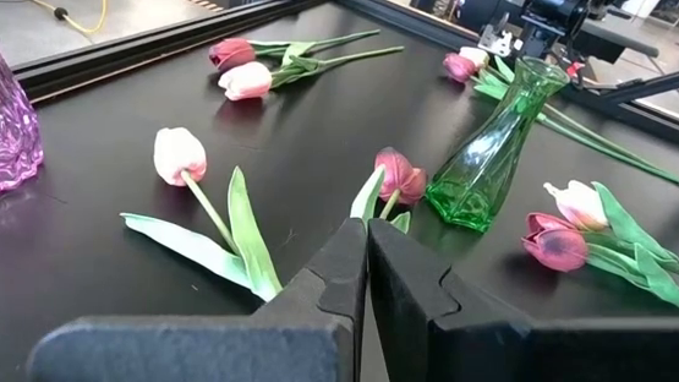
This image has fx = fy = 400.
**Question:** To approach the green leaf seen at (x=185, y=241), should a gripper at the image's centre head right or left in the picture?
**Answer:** left

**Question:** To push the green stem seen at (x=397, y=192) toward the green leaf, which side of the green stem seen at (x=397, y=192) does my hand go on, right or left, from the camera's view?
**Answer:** right

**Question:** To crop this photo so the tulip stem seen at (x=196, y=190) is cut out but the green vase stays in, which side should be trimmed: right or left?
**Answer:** left

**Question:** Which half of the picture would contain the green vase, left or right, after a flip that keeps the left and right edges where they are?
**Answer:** right

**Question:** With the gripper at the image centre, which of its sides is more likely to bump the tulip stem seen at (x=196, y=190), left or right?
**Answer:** left

